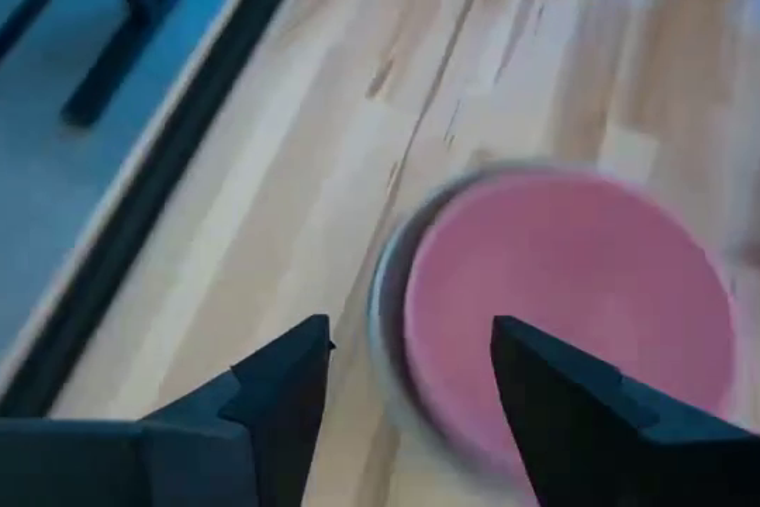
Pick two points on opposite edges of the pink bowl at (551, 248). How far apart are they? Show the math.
Actual size ≈ 15.4 cm
Edge pixels: (408, 362), (709, 261)
Size in pixels = √((709 - 408)² + (362 - 261)²) = 317 px
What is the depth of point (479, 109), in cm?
34.4
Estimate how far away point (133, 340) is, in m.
0.284
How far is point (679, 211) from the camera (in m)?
0.316
